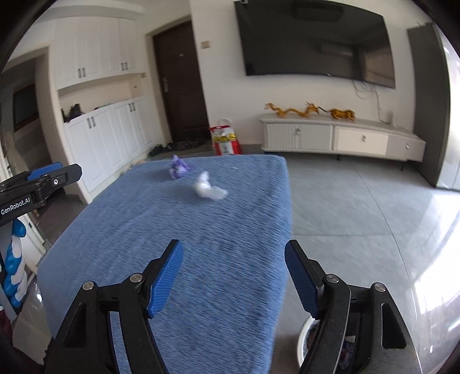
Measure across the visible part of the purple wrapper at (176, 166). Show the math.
Real span ≈ 5.2 cm
Edge pixels: (169, 174), (182, 161)
Span in the image = sqrt((182 - 169)^2 + (174 - 161)^2) = 18 px
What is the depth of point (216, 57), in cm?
138.6
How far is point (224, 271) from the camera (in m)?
0.228
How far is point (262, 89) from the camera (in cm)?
147.2
